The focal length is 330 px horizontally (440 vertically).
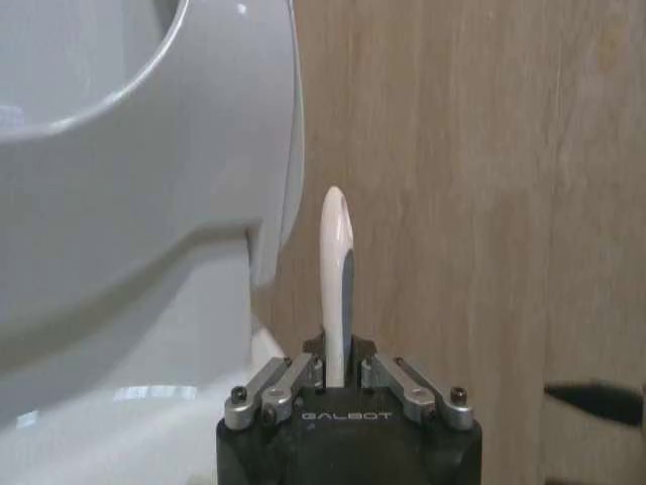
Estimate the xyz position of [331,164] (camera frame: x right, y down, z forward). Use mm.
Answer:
(8, -116, 601)

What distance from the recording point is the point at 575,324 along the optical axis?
0.380 m

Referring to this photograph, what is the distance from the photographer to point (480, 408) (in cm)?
46.6

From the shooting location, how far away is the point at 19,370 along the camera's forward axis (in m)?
0.171

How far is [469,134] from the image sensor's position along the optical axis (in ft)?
1.447

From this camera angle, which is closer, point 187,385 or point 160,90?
point 160,90

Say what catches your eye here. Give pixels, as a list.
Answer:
- handle [337,264]

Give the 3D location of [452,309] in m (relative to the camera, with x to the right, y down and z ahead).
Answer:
(0.186, 0.068, 0.485)

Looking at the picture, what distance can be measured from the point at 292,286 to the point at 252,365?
0.387 metres

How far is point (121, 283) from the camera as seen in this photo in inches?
7.63

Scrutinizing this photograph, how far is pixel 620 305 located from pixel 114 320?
0.474 meters

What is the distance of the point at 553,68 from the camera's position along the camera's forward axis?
0.372 metres

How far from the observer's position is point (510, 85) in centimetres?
40.0

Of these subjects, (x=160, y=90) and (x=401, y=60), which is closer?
(x=160, y=90)

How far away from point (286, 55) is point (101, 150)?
0.463 feet

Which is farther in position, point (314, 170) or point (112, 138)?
point (314, 170)

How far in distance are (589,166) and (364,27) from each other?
33.8 cm

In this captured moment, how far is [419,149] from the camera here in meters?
0.496
